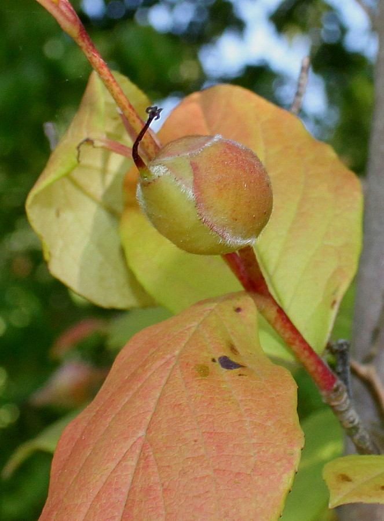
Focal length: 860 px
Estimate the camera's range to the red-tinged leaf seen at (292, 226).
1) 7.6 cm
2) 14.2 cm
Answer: 2)
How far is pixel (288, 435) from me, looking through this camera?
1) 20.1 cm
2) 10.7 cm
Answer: 2)
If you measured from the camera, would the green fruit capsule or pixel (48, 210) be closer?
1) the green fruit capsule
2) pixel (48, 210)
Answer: 1)
